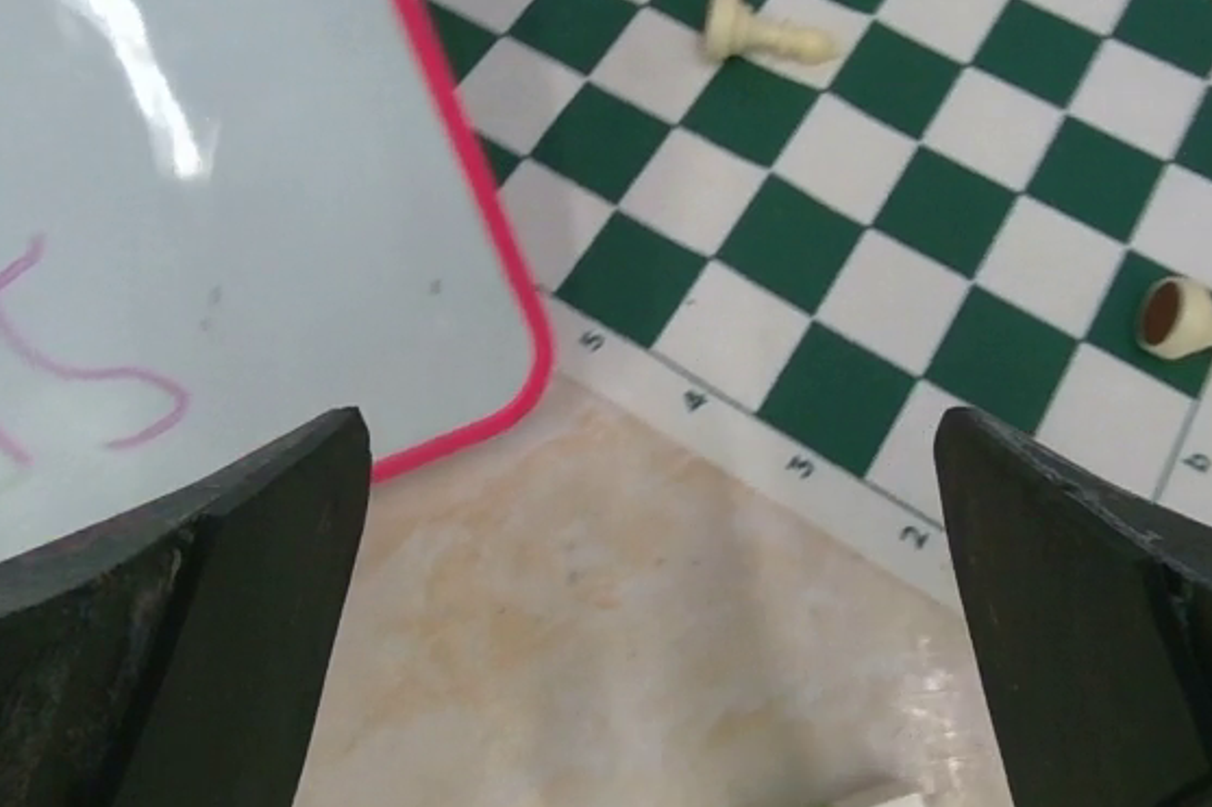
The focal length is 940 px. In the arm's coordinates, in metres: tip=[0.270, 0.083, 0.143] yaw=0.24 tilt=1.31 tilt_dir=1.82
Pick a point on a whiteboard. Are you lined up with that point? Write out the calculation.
Whiteboard: at (138, 242)
Going straight down, the gripper lands at: (686, 567)
Gap right in the picture ≈ -0.125 m
Gap up in the picture ≈ 0.060 m
Picture right, in the arm's axes = (cos(yaw), sin(yaw)) = (cos(0.24), sin(0.24)) = (0.971, 0.238)
Picture up, in the arm's axes = (-sin(yaw), cos(yaw)) = (-0.238, 0.971)
Move = gap right · picture right + gap up · picture up = -0.125 · (0.971, 0.238) + 0.060 · (-0.238, 0.971) = (-0.136, 0.029) m
New position = tip + move = (0.270, 0.083) + (-0.136, 0.029) = (0.134, 0.112) m
Distance to move = √((-0.136)² + 0.029²) = 0.139 m
Lined up (within 0.02 m)? 0.139 ≥ 0.02, so no
